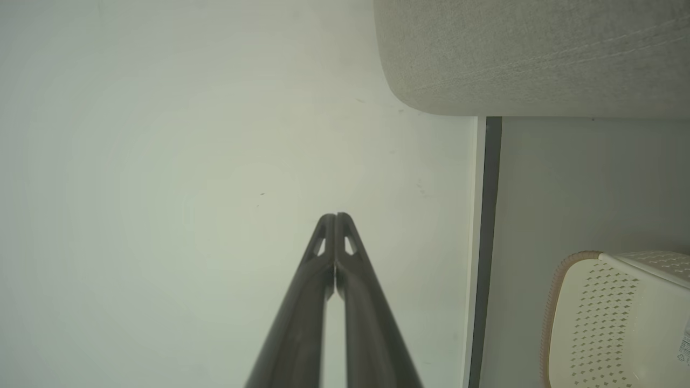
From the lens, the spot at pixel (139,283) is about 62 cm away.
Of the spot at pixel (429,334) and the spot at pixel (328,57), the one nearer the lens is the spot at pixel (328,57).
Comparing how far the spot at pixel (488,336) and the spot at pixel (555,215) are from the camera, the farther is the spot at pixel (488,336).
